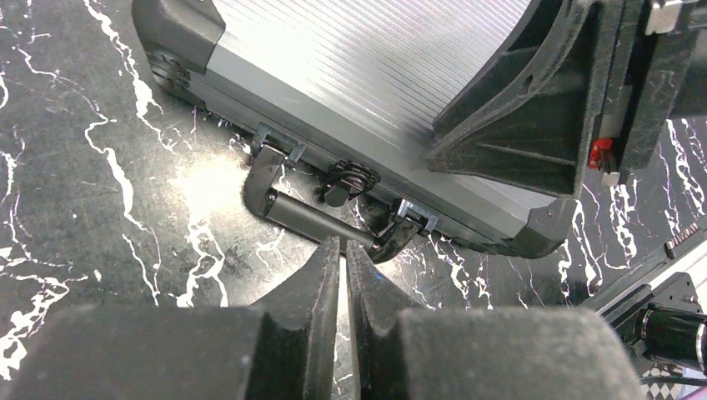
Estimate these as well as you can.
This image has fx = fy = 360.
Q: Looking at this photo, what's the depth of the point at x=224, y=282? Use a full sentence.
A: The point at x=224, y=282 sits 27.9 centimeters from the camera.
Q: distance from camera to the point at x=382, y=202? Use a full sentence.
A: In camera coordinates, the point at x=382, y=202 has a depth of 31.3 centimeters.
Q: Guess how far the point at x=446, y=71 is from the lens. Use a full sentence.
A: The estimated depth of the point at x=446, y=71 from the camera is 24.7 centimeters.
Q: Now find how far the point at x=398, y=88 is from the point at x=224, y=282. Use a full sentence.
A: The 3D distance between the point at x=224, y=282 and the point at x=398, y=88 comes to 19.2 centimeters.
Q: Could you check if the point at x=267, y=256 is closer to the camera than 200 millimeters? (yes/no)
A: no
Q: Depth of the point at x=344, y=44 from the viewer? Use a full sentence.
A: Seen from the camera, the point at x=344, y=44 lies at a depth of 22.2 centimeters.
